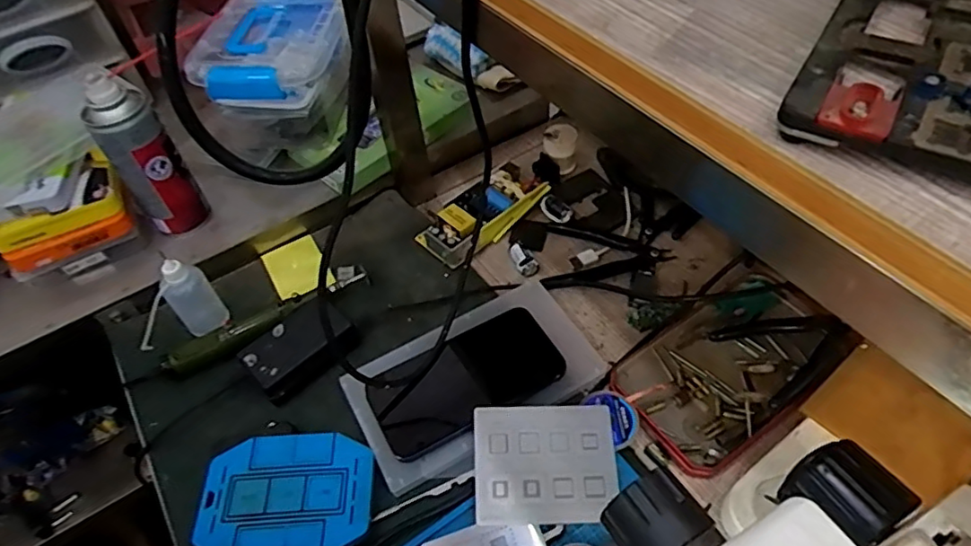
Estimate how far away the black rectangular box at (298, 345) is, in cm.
49.4
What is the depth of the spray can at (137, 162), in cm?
52.7
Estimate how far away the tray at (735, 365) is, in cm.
47.0
